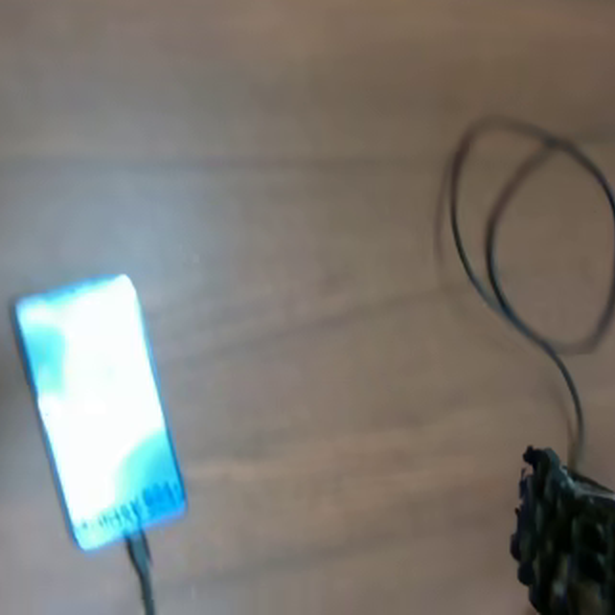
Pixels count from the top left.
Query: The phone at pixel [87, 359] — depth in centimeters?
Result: 39.1 cm
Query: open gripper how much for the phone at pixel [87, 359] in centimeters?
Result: 7.3 cm
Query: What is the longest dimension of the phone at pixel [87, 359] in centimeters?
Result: 16.1 cm
